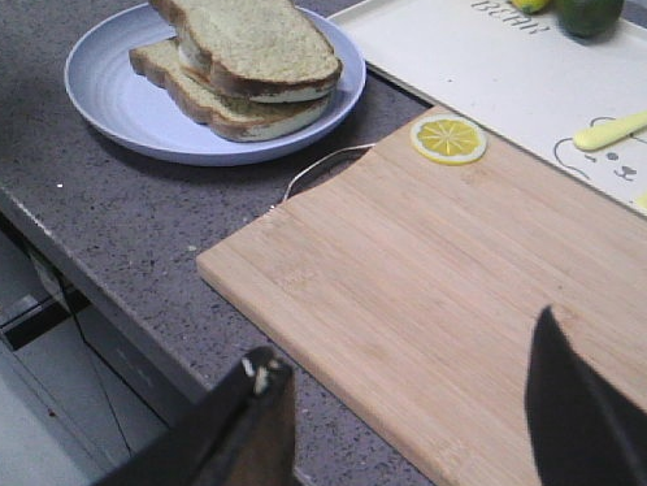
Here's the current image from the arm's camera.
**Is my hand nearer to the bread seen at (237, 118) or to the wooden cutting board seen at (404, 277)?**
The wooden cutting board.

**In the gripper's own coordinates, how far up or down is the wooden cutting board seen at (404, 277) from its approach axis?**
10.0 cm down.

